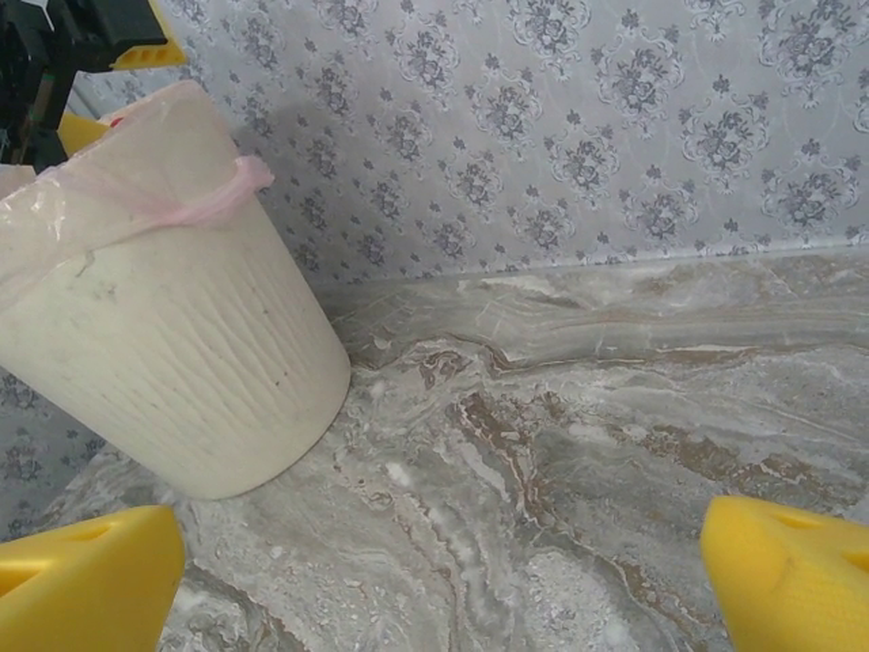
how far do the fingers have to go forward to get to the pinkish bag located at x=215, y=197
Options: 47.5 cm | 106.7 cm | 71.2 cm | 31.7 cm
31.7 cm
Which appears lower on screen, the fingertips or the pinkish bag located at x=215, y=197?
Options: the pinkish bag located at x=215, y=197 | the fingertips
the fingertips
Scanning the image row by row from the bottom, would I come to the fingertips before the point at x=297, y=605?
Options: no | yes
no
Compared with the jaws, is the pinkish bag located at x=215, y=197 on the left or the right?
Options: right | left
left
